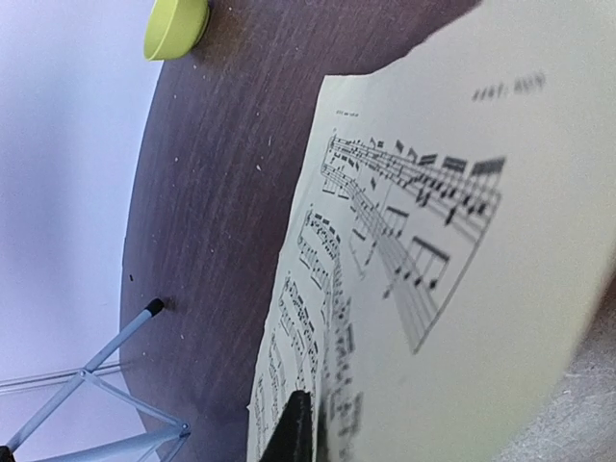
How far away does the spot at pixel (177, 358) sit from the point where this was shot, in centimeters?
Approximately 41.1 centimeters.
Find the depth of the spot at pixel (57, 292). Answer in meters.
Approximately 0.560 meters.
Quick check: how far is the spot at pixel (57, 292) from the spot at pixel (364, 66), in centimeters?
Approximately 74.7 centimeters.
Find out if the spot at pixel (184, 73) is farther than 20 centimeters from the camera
Yep.
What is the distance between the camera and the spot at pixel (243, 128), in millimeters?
Approximately 261 millimeters.
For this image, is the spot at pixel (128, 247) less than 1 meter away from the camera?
Yep.
